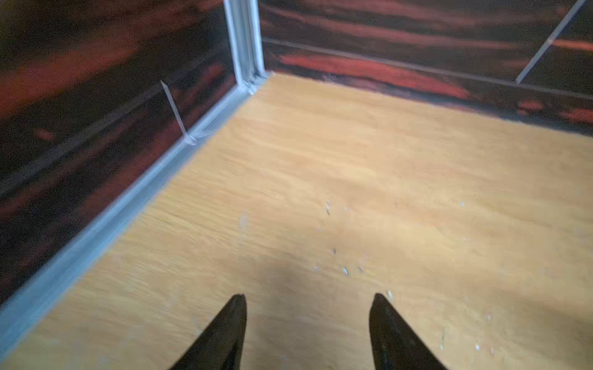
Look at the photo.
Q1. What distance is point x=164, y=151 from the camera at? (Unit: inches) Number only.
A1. 12.0

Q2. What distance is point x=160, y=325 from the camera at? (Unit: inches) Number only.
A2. 5.8

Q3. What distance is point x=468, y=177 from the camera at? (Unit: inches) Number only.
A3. 10.0

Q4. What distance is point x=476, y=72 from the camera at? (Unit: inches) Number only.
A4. 13.0

